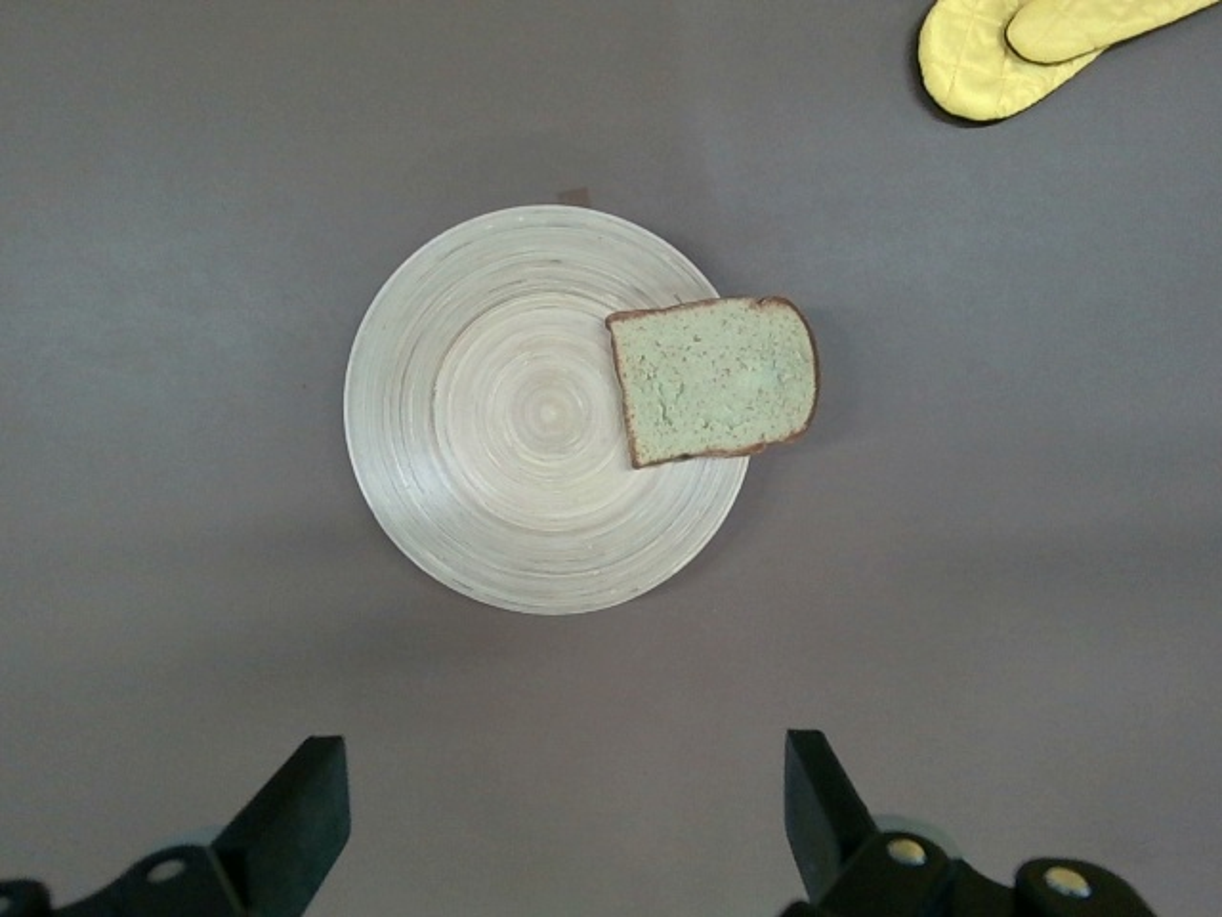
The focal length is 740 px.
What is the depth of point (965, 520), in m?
0.585
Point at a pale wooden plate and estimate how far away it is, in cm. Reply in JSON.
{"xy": [506, 413], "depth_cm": 57.4}
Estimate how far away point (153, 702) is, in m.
0.619
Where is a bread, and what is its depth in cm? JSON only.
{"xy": [718, 381], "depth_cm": 51.8}
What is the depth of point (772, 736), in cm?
61.5
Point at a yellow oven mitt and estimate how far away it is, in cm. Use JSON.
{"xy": [1020, 44], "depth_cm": 51.0}
